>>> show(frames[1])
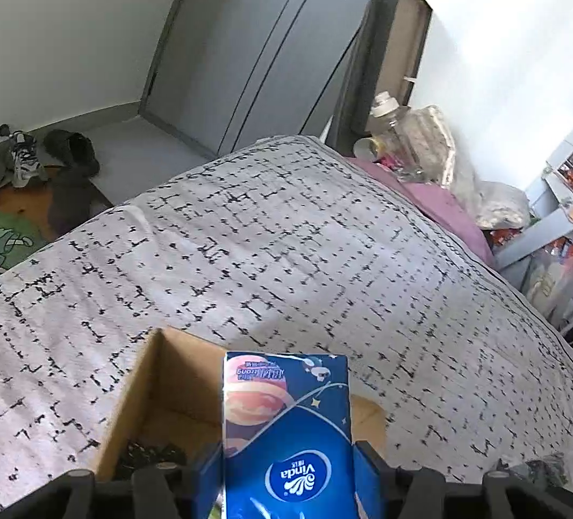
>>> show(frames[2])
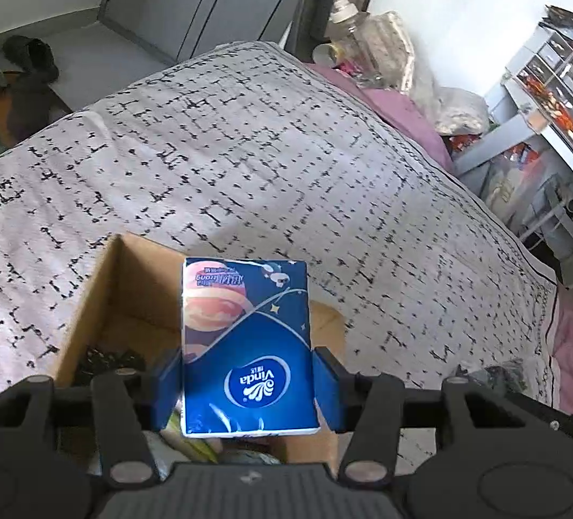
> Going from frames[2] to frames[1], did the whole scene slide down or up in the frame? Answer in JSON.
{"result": "down"}
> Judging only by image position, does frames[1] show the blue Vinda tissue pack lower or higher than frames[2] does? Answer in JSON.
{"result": "lower"}
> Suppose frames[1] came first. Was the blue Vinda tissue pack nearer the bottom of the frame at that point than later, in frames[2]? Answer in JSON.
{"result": "yes"}
